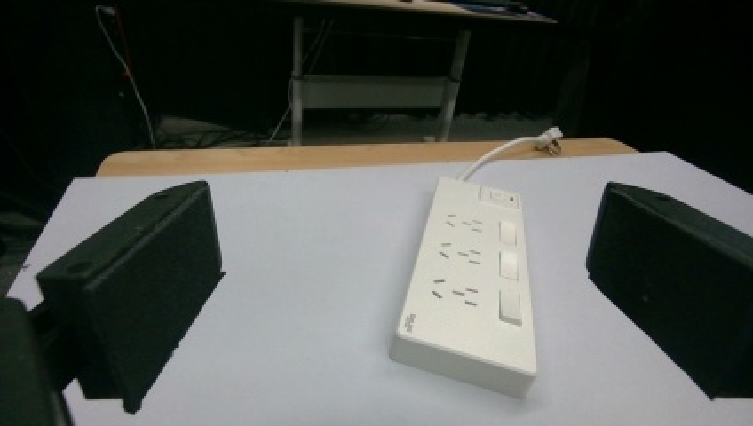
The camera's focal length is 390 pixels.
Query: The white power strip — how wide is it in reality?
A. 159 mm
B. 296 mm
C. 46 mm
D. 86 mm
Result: D
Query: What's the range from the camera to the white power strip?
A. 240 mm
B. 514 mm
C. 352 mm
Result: A
